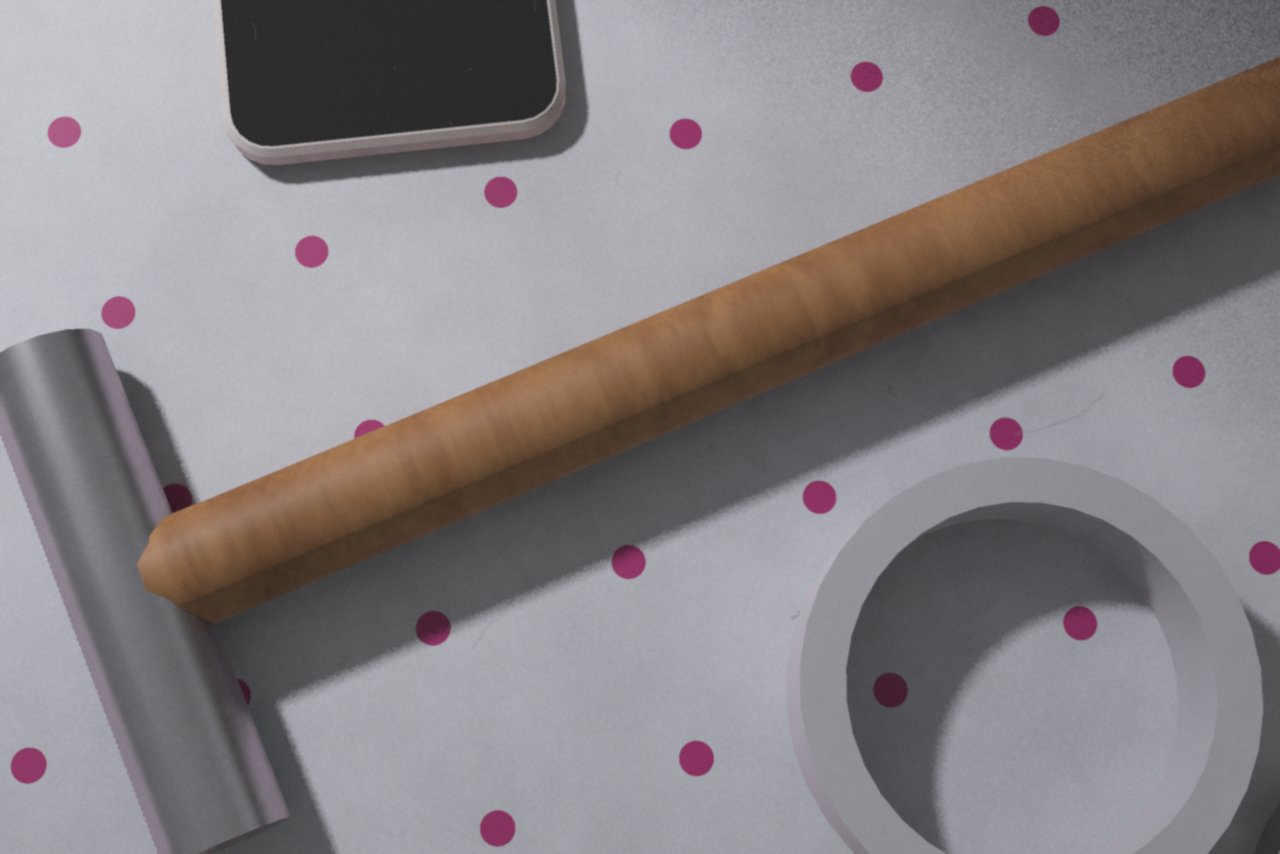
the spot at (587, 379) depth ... 37.1 centimeters
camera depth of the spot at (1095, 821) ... 38.1 centimeters
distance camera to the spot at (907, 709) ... 38.5 centimeters
